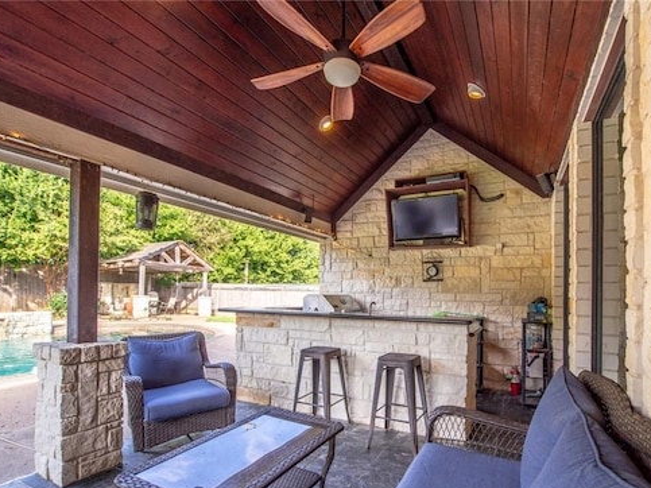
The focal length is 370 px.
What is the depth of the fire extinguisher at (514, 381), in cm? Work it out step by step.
Endpoints: (515, 366), (515, 396)
Real span ≈ 36.7 cm
Span in pixels = 396 − 366 = 30 px
Distance = focal length × real span ÷ span in pixels = 370 × 36.7 ÷ 30 = 452.6 cm
